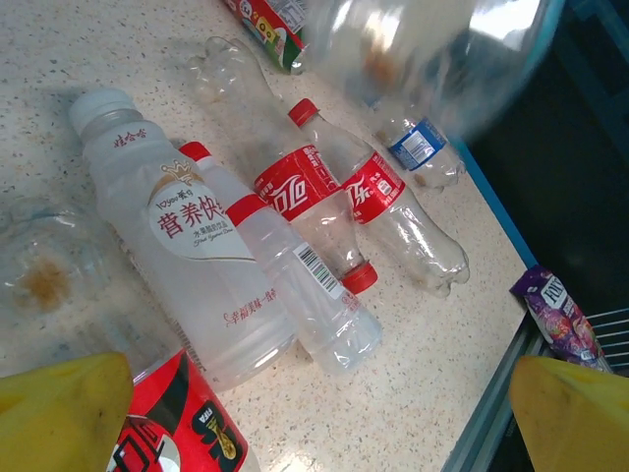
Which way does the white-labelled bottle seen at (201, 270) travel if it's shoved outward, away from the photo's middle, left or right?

Left.

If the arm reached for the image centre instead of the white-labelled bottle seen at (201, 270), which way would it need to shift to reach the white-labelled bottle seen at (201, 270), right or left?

Left.

